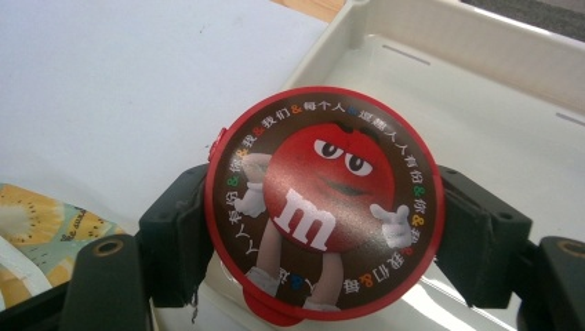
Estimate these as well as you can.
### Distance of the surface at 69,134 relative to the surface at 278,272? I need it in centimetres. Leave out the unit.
19.4

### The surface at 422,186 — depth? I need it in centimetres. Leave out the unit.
8.0

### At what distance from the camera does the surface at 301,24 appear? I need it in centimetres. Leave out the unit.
22.8

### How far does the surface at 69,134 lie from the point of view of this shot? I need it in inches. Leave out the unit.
7.8

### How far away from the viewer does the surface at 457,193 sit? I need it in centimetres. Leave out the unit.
8.0

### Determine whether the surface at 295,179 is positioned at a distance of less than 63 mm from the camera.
No.

